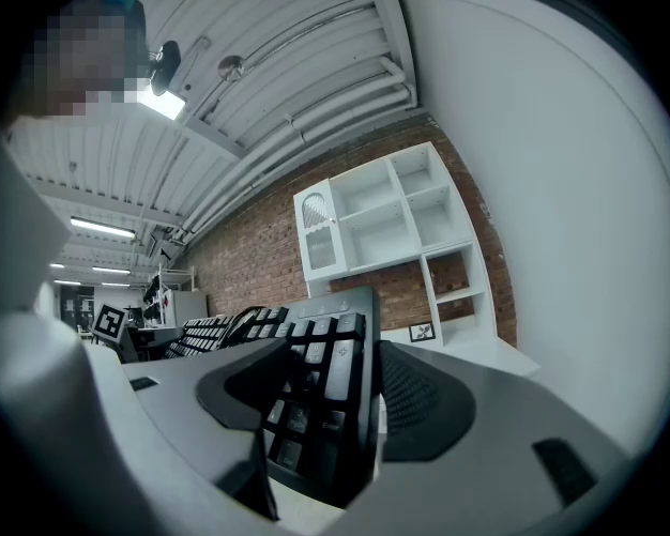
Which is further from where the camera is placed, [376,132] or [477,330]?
[376,132]

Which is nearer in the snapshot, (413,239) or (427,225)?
(413,239)

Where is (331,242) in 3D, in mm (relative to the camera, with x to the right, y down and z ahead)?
(-23, -155, 965)

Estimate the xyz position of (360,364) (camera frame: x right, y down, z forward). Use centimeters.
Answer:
(1.5, 5.7, 8.7)

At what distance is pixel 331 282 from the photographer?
1293 mm

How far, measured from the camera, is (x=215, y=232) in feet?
7.176

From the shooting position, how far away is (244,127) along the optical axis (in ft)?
4.006

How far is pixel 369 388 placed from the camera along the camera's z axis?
76 mm

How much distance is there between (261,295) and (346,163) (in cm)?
156.1

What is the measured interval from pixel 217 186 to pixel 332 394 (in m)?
2.185

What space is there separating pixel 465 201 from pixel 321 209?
3.356 feet

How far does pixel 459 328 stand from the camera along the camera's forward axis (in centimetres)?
80.9

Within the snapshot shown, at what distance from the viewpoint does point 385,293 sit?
3.637ft

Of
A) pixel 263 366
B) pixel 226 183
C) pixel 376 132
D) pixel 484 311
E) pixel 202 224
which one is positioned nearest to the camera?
pixel 263 366

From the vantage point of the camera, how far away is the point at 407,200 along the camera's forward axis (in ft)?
2.683

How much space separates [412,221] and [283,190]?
1.419 metres

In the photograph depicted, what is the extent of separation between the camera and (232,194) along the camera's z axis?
1.660m

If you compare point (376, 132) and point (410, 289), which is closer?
point (410, 289)

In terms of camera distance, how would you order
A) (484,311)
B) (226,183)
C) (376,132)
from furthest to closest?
(226,183) → (376,132) → (484,311)

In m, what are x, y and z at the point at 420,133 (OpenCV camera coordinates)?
(0.735, -1.163, 1.041)

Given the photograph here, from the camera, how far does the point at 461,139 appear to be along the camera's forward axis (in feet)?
2.549

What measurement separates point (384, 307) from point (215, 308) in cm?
229.5

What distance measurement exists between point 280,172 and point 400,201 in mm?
1452
